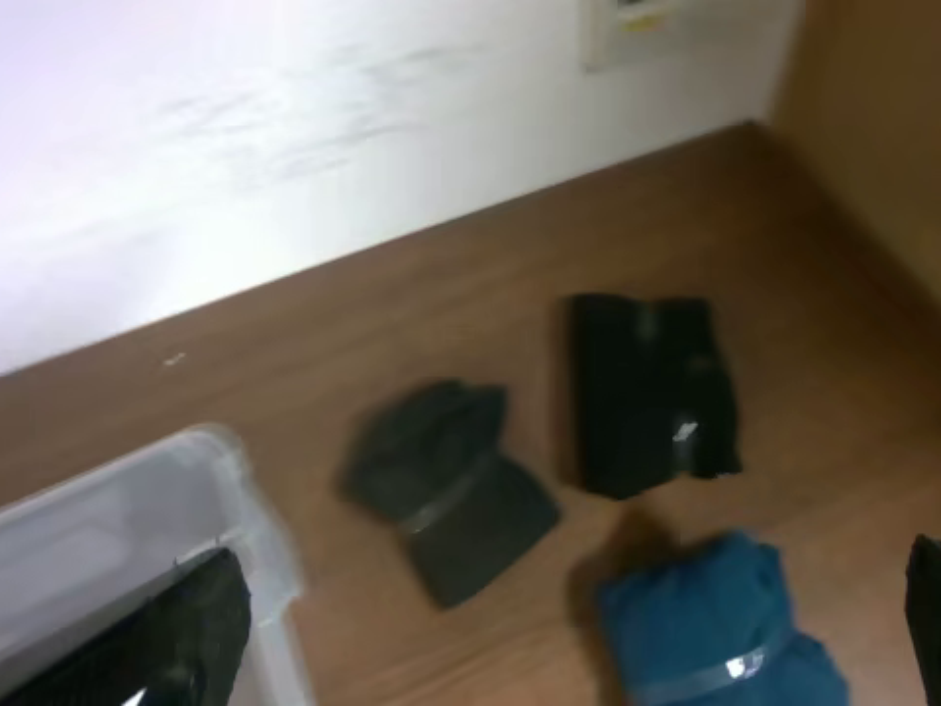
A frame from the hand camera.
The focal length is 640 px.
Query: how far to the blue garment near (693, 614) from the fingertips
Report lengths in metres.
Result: 0.347
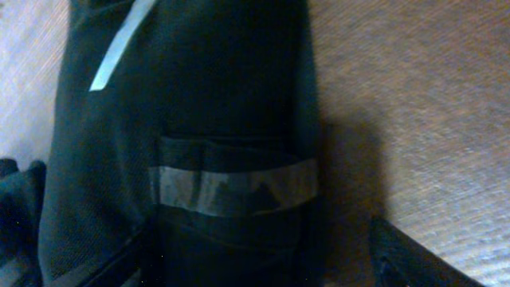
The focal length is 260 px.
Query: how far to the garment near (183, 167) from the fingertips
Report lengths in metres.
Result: 0.038
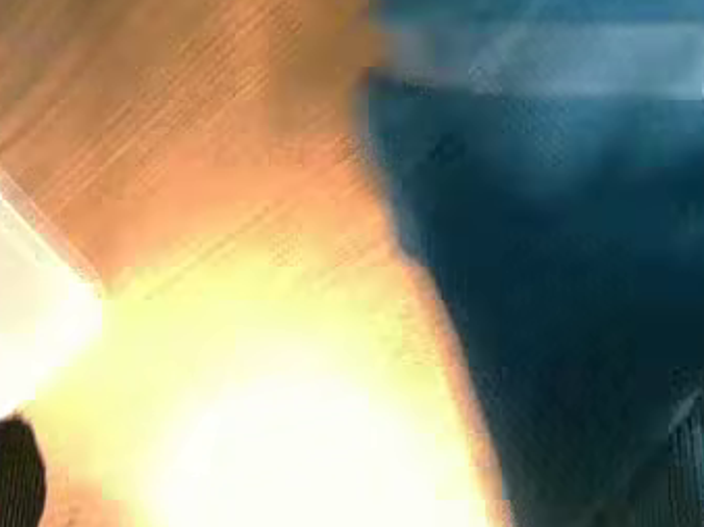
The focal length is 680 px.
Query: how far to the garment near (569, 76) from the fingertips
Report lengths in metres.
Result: 0.109
